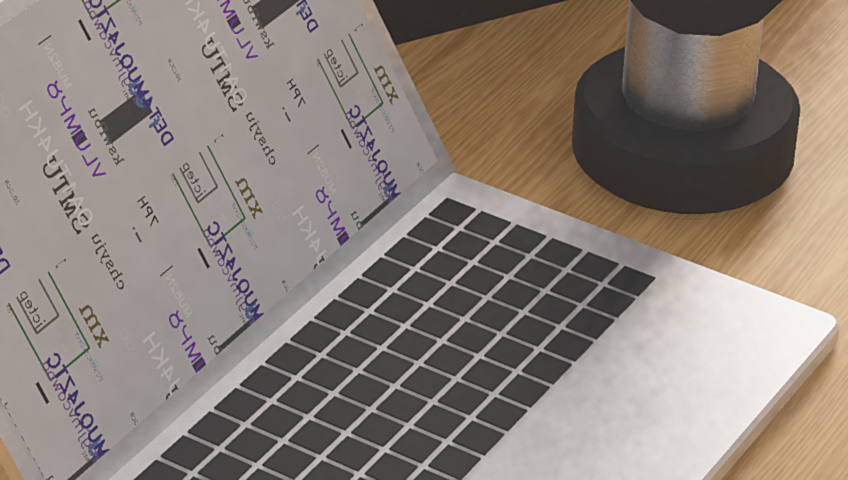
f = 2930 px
The photo places the laptop at x=329, y=275 at a depth of 4.3 feet.
The distance of the laptop at x=329, y=275 from the spot at x=757, y=104 is about 0.8 feet.
The scene depth at the spot at x=757, y=104 is 4.6 feet.
The spot at x=762, y=216 appears at a camera distance of 4.5 feet.
